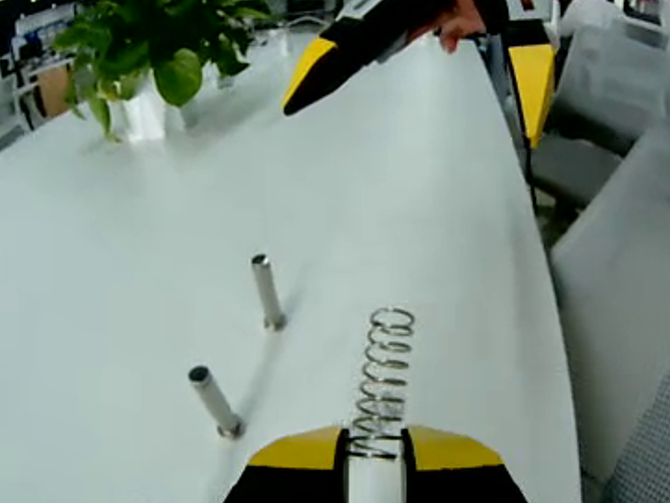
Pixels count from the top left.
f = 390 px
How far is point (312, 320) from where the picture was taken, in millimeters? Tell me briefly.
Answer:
The depth of point (312, 320) is 282 mm.
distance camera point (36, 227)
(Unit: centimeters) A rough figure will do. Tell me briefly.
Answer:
The distance from the camera to point (36, 227) is 42 cm.
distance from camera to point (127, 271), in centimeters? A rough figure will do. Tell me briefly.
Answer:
Seen from the camera, point (127, 271) lies at a depth of 33 cm.
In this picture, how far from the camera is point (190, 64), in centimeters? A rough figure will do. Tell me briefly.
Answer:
Point (190, 64) appears at a camera distance of 51 cm.
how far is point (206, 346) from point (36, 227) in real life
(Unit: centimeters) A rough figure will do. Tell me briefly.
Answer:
In the real scene, point (36, 227) and point (206, 346) are separated by 36 cm, point to point.
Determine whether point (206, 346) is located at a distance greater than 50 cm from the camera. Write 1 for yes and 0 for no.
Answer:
0
